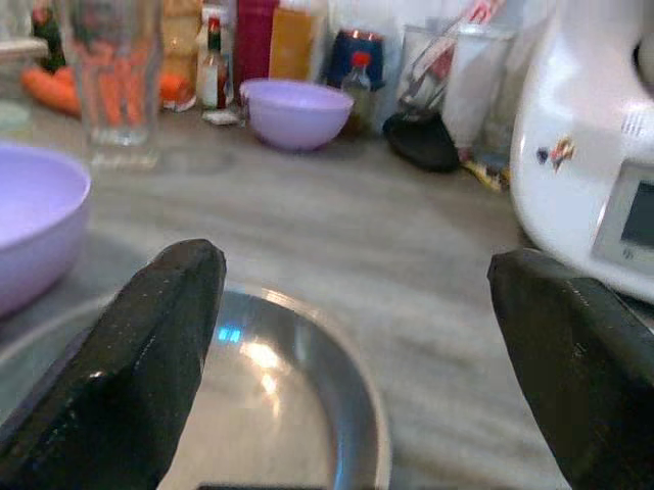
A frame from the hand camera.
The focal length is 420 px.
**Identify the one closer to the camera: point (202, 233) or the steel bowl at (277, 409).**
The closer one is the steel bowl at (277, 409).

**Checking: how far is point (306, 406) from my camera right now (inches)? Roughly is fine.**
It's roughly 7in from the lens.

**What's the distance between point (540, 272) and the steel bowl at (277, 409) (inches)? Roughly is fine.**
Around 5in.

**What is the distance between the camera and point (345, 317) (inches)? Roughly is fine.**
Close to 10in.

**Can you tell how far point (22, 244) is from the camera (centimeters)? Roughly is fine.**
The depth is 18cm.

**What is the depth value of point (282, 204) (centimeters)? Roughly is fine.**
Around 39cm.

